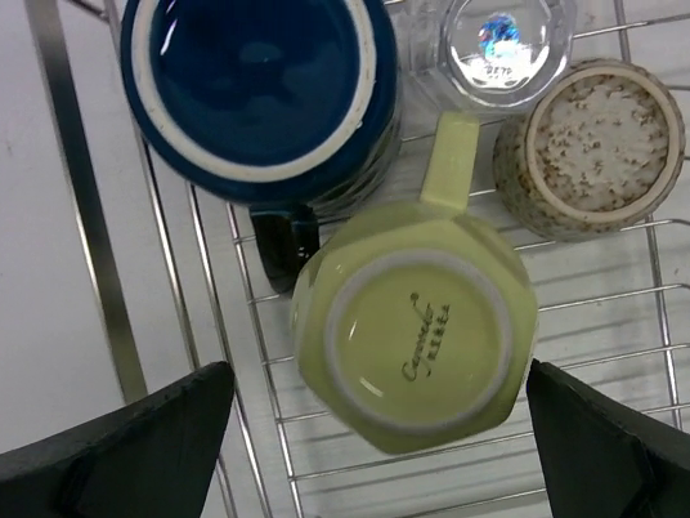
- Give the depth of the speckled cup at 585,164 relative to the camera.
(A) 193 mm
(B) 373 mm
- A
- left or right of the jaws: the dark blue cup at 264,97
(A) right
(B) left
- B
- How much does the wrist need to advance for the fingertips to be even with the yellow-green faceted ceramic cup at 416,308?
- 7 mm
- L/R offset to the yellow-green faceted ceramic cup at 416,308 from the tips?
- right 12 mm
